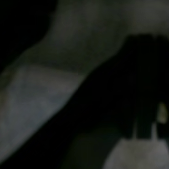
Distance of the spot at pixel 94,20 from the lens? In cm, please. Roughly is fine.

40cm.

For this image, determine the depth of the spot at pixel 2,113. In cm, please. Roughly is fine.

54cm.

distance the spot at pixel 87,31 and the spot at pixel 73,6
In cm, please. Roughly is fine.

5cm.

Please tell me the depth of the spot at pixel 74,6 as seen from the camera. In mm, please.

397mm.

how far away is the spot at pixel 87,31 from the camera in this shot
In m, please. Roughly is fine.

0.41m.

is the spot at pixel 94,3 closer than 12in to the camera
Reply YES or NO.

NO.

